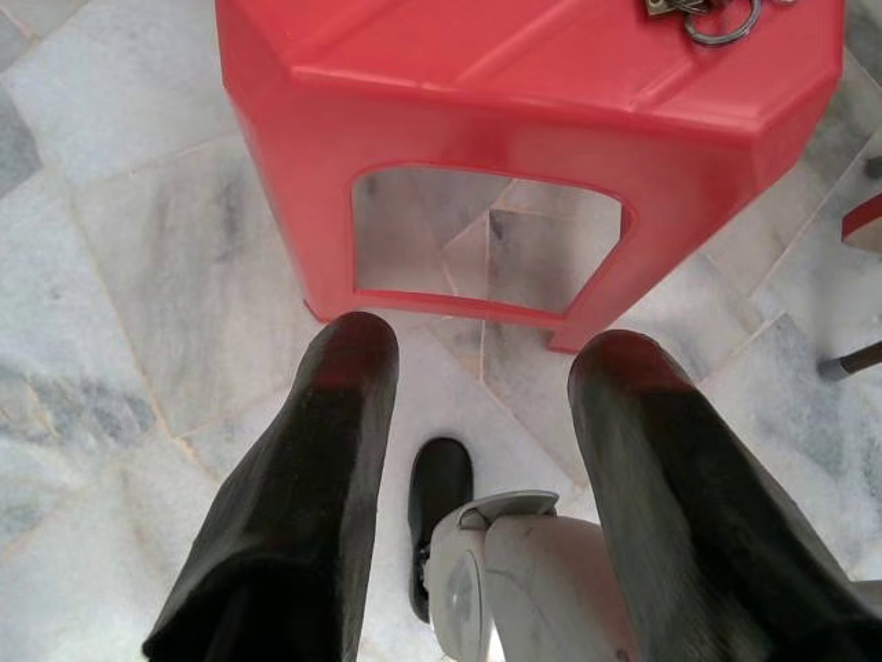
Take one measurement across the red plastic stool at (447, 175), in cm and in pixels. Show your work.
Actual size ≈ 25.0 cm
Edges: (262, 175), (780, 175)
Apparent size = 780 − 262 = 518 px
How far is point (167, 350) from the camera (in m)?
0.647
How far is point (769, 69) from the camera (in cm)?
23.7
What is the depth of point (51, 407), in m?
0.637
